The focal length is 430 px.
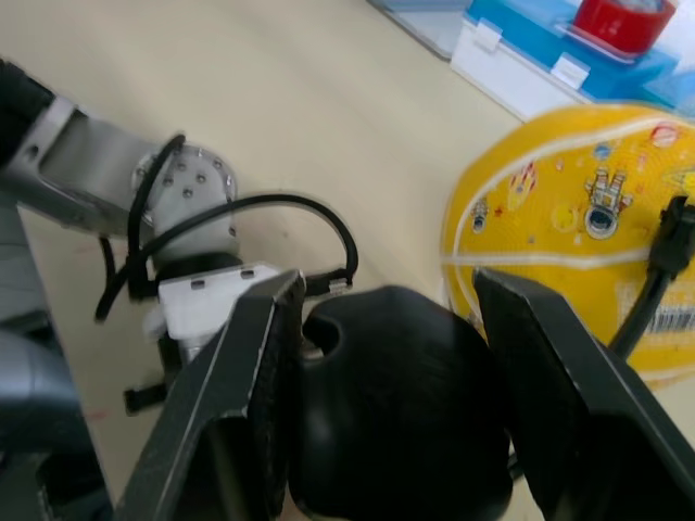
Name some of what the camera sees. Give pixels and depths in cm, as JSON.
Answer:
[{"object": "black handle", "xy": [395, 413], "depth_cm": 7.1}, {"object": "ball", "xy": [566, 227], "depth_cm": 21.1}]

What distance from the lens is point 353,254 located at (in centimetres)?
20.8

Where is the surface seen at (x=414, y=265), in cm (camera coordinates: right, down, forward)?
(5.6, 0.9, 35.1)

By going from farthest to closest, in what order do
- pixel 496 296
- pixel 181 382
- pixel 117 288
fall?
pixel 117 288
pixel 496 296
pixel 181 382

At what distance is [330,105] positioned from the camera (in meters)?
0.486

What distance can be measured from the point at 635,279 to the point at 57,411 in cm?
49.6

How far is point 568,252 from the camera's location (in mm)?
208

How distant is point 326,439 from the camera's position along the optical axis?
6.9cm

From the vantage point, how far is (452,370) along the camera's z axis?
0.077m

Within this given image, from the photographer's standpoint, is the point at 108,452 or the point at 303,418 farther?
the point at 108,452

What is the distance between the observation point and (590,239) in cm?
20.7

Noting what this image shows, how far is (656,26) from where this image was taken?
0.500 m

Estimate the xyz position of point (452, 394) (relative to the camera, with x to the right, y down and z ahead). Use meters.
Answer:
(0.018, 0.025, 0.074)

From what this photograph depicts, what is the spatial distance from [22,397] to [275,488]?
1.410ft

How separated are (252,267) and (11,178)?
0.434 feet

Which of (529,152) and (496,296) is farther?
(529,152)

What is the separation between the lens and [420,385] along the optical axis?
0.073 m

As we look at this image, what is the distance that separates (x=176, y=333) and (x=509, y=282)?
12.1 cm
